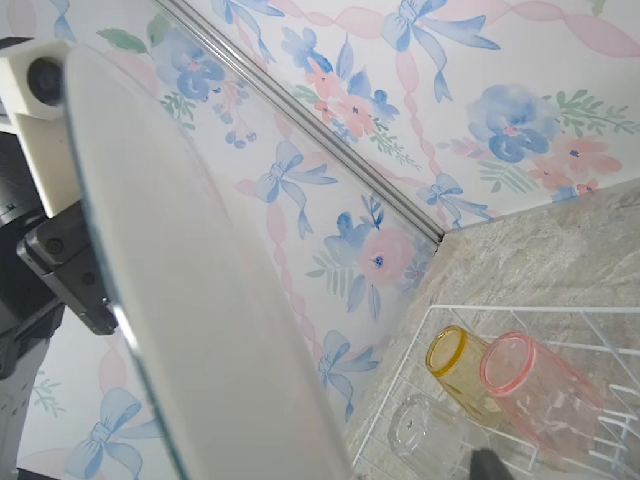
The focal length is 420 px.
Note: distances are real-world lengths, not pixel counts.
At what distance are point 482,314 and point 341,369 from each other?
1.222ft

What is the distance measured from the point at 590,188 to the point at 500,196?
0.173 meters

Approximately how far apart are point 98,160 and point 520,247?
27.28 inches

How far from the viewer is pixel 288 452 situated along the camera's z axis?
8.3cm

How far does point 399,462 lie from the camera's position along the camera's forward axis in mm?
616

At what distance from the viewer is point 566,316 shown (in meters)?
0.492

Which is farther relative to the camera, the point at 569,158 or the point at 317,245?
the point at 317,245

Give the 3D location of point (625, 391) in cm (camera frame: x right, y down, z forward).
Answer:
(29.2, 13.6, 36.7)

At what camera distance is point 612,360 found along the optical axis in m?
0.405

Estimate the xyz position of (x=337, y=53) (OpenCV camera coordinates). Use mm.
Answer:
(34, -313, 744)

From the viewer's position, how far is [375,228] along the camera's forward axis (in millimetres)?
983

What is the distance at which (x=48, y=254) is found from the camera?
238 mm

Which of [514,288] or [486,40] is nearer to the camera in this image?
[486,40]

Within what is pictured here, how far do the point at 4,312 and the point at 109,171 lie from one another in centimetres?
30.2

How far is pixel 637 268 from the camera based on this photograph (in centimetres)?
44.0

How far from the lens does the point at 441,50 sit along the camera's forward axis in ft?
1.945

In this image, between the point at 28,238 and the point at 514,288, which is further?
the point at 514,288
